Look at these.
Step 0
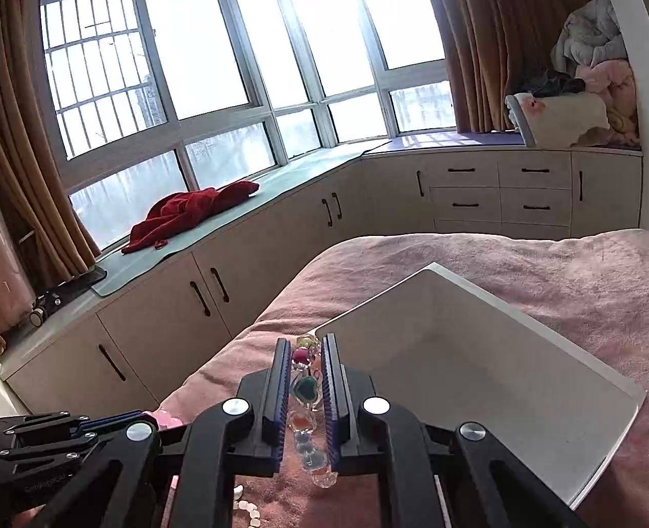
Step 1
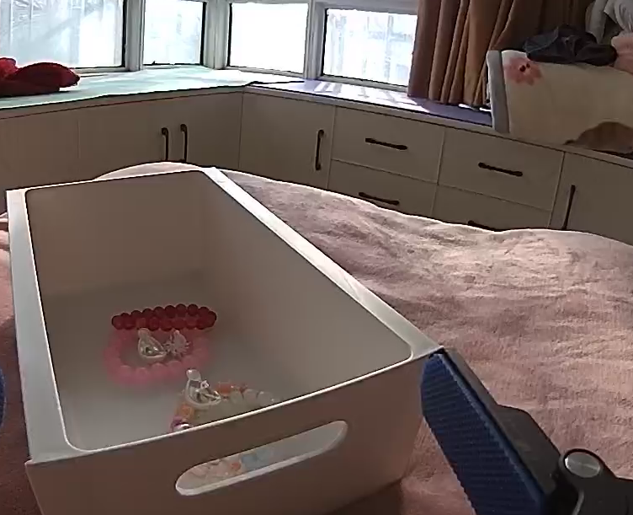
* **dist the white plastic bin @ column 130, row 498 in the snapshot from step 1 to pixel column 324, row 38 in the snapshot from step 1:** 227.9 centimeters.
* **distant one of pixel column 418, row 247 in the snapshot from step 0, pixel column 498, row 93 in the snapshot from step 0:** Pixel column 498, row 93 in the snapshot from step 0.
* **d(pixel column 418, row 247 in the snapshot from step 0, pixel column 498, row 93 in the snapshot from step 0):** 139.1 centimeters.
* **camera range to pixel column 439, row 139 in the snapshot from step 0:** 155.2 centimeters.
